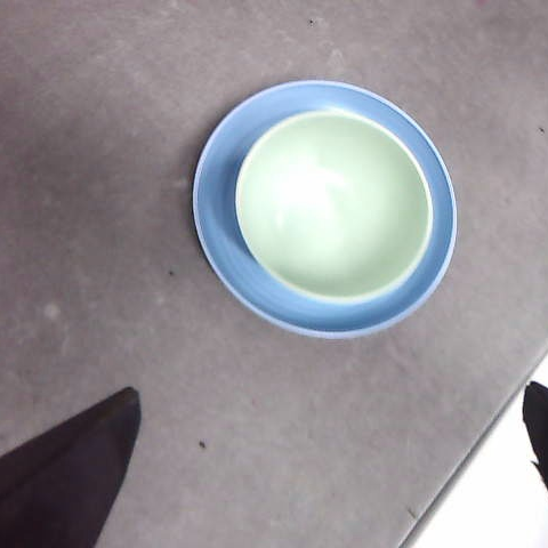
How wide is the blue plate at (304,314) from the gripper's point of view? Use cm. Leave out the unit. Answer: 20.2
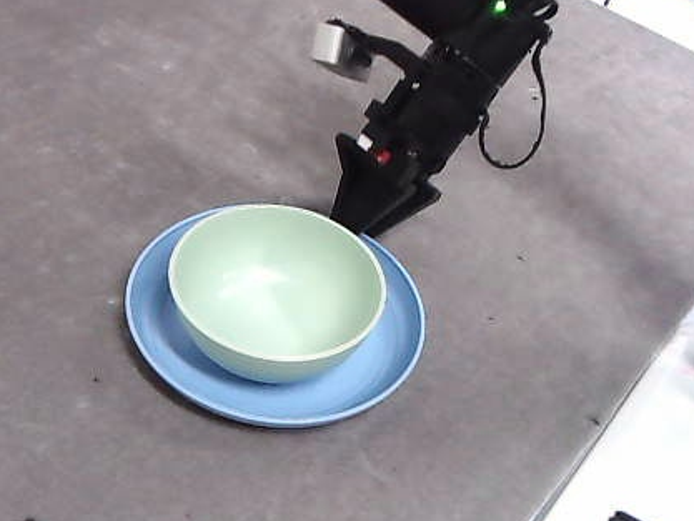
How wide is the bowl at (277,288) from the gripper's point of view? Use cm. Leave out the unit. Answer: 13.3
